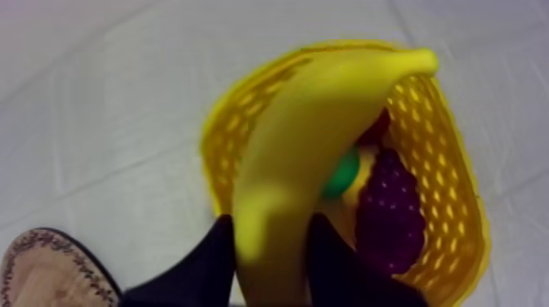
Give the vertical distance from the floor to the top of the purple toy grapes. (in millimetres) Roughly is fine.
51mm

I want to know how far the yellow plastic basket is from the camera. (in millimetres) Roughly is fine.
210mm

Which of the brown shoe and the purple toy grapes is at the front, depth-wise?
the purple toy grapes

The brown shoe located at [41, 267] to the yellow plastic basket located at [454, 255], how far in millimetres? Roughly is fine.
481mm

